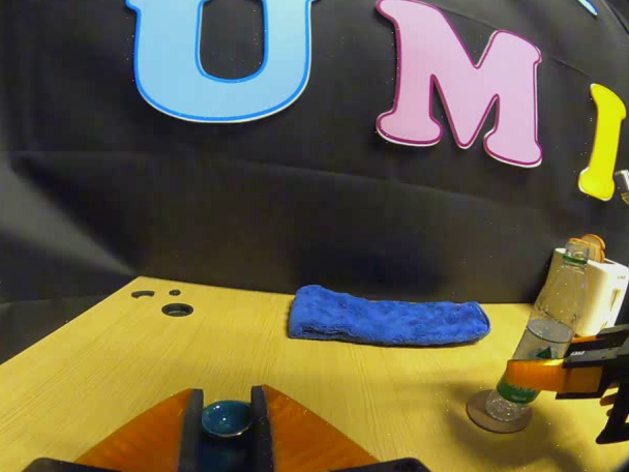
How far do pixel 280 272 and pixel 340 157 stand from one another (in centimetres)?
25.7

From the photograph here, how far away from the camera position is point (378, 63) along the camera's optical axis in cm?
46.5

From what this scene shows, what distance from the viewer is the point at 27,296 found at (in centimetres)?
50.3

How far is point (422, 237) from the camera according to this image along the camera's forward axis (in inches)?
22.67

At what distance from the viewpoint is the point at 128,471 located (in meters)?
0.06

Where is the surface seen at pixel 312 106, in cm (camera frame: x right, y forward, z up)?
(0.8, 48.6, 22.9)

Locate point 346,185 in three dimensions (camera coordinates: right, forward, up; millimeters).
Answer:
(54, 538, 92)

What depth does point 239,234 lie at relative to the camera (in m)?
0.57

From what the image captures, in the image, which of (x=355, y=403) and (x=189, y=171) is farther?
(x=189, y=171)

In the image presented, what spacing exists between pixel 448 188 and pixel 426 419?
40.5cm

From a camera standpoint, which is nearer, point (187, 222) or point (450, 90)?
point (450, 90)

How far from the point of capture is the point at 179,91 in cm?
44.6

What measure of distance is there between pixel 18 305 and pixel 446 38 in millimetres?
1042

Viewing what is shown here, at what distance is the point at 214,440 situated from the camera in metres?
0.10

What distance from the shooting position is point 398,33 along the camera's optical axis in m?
0.44

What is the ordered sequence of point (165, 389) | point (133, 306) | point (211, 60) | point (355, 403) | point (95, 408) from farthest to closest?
point (133, 306), point (211, 60), point (355, 403), point (165, 389), point (95, 408)

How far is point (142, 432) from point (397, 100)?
21.63 inches

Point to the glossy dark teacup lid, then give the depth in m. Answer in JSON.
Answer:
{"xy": [225, 420], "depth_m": 0.111}
